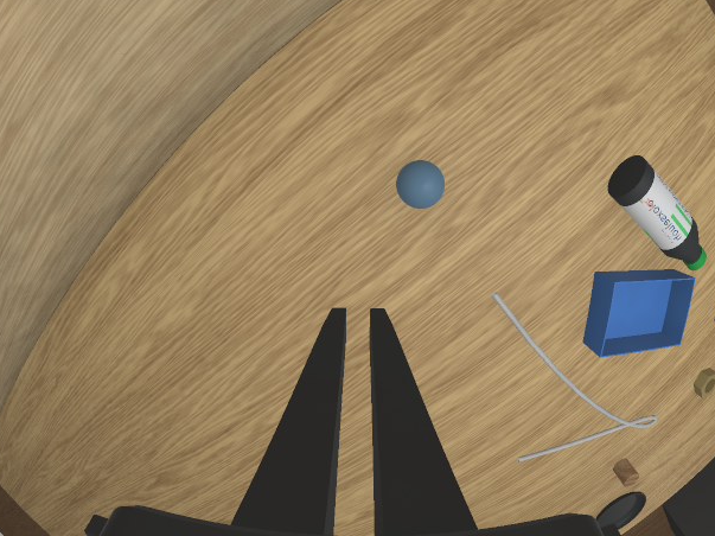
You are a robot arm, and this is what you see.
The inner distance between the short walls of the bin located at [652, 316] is 12.8 centimeters.
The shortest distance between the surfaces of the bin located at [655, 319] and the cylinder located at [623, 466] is 21.5 centimeters.
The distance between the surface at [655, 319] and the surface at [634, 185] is 19.8 centimeters.
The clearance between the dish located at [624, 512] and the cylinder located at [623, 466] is 6.2 centimeters.
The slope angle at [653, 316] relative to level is 0°.
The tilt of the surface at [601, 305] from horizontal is 90°.
